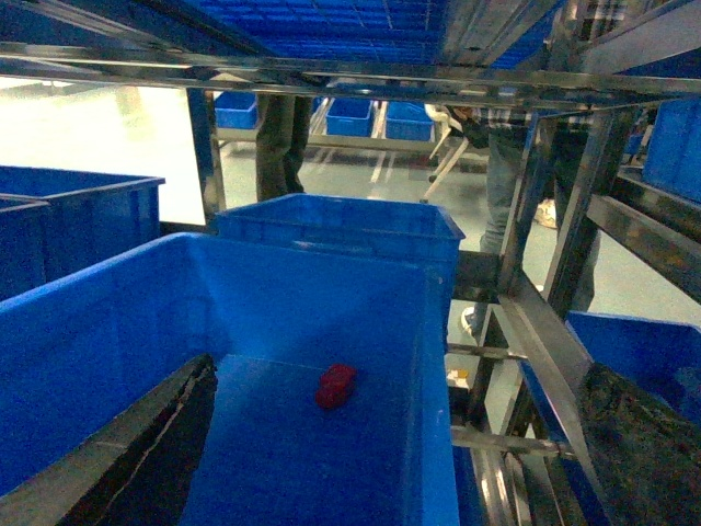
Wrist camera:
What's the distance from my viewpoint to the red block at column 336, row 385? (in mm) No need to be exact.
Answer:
495 mm.
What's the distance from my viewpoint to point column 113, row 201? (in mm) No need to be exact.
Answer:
843 mm.
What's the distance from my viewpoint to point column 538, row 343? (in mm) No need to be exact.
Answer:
717 mm.
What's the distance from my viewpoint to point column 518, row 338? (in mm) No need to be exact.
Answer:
754 mm.
